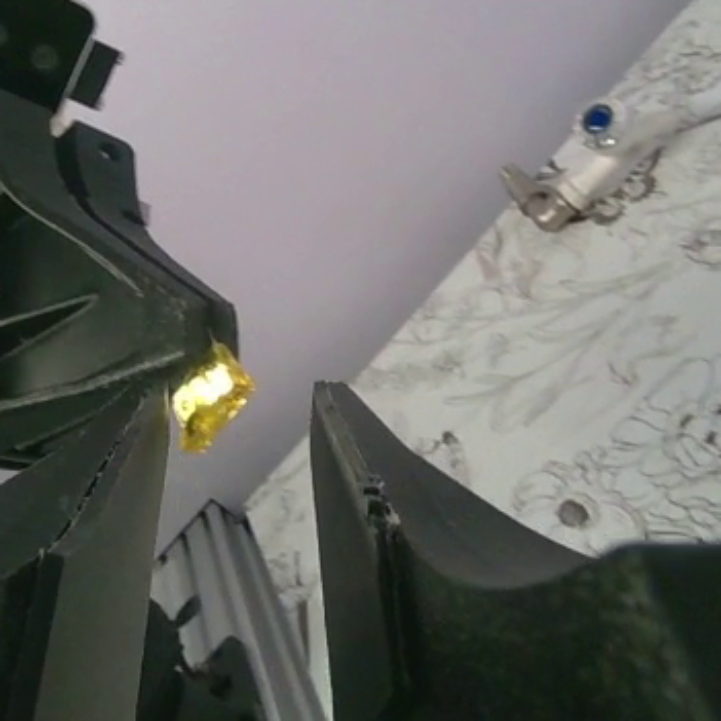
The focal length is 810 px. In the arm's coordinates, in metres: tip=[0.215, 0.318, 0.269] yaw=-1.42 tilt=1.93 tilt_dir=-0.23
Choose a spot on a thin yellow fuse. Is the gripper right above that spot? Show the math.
Thin yellow fuse: pixel (216, 389)
Where the gripper would land: (218, 400)
Offset right in the picture ≈ 0.001 m
Offset up in the picture ≈ 0.000 m
Picture right, in the arm's axes = (cos(yaw), sin(yaw)) = (cos(-1.42), sin(-1.42)) = (0.150, -0.989)
Picture up, in the arm's axes = (-sin(yaw), cos(yaw)) = (0.989, 0.150)
Move = offset right · picture right + offset up · picture up = 0.001 · (0.150, -0.989) + 0.000 · (0.989, 0.150) = (0.000, -0.001) m
New position = tip + move = (0.215, 0.318) + (0.000, -0.001) = (0.215, 0.317) m
Length of the move = √(0.000² + (-0.001)²) = 0.001 m
Lined up (within 0.02 m)? 0.001 < 0.02, so yes
